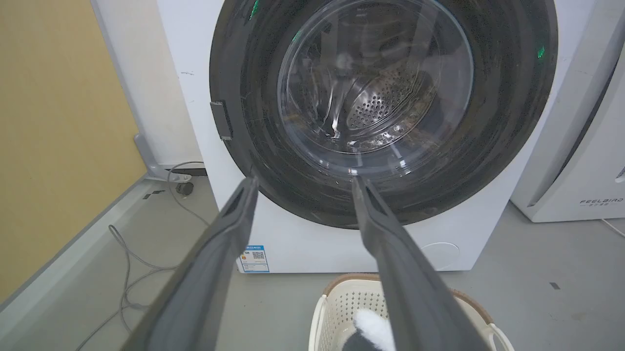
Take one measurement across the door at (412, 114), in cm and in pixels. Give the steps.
True size: about 47.6 cm
Endpoints: (220, 114), (541, 114)
Size in pixels = 541 - 220 = 321 px
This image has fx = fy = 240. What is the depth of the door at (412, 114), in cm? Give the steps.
Depth = focal length * true size / size in pixels = 240 * 47.6 / 321 = 35.6 cm
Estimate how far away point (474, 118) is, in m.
0.37
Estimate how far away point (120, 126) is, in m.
0.89
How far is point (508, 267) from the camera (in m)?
0.63
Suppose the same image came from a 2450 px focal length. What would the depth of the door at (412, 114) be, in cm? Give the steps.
Depth = focal length * true size / size in pixels = 2450 * 47.6 / 321 = 363.3 cm
